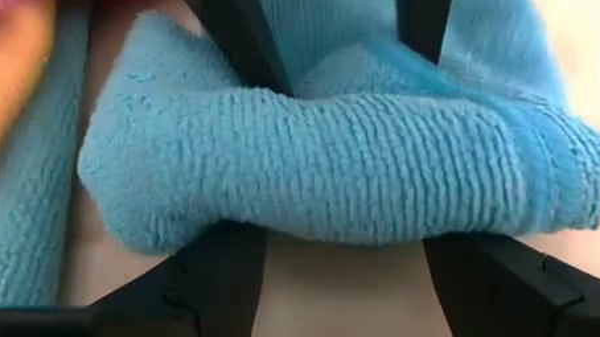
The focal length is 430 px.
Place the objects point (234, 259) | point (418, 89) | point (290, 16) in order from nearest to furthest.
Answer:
point (234, 259)
point (418, 89)
point (290, 16)

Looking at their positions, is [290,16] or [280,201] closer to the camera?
[280,201]

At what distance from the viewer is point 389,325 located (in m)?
0.11

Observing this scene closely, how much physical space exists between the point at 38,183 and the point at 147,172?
0.148ft

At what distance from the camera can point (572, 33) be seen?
0.15 metres

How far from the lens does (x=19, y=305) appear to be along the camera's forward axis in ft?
0.32

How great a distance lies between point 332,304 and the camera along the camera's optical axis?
0.357 ft

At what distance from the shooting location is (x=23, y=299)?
3.88 inches

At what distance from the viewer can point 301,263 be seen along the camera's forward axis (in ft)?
0.37

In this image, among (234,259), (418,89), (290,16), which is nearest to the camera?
(234,259)

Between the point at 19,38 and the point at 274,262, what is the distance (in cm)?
9.0

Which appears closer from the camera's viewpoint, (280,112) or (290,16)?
(280,112)

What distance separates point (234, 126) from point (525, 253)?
59 mm

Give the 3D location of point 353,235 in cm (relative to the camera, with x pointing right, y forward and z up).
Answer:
(1.1, 8.4, -1.3)

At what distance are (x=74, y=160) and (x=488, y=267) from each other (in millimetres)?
111

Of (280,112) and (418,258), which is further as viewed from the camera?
(418,258)

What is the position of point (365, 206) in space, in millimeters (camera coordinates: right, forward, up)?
(12, 80, -7)

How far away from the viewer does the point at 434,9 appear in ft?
0.32

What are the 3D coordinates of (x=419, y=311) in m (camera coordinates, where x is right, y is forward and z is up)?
(0.030, 0.108, -0.036)

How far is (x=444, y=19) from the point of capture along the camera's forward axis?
9.8cm

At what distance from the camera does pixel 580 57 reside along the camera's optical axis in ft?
0.49

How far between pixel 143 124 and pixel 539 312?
0.08 metres

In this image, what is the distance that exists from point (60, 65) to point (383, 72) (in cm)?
9.6
